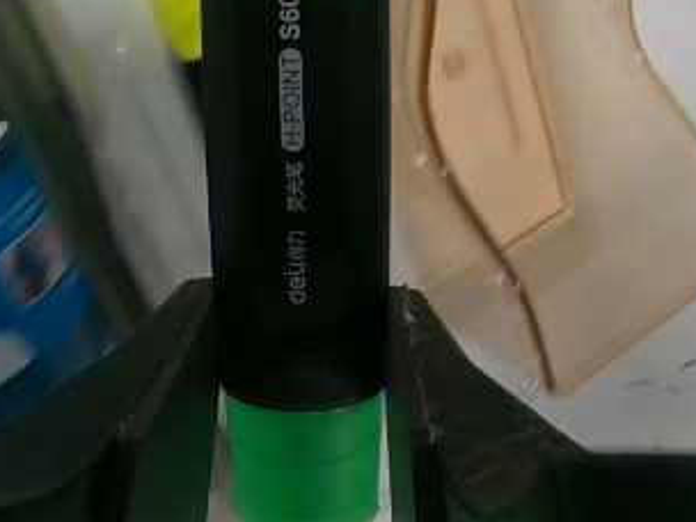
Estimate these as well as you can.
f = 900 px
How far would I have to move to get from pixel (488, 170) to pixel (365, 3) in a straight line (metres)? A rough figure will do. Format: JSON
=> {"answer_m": 0.20}
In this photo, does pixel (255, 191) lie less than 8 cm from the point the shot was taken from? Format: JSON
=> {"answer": false}
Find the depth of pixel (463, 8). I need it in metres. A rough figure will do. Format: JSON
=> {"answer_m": 0.28}
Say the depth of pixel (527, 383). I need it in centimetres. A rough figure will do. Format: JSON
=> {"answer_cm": 34}
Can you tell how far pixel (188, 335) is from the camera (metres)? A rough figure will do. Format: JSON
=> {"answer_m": 0.11}
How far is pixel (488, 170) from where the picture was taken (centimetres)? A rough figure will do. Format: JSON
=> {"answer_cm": 30}
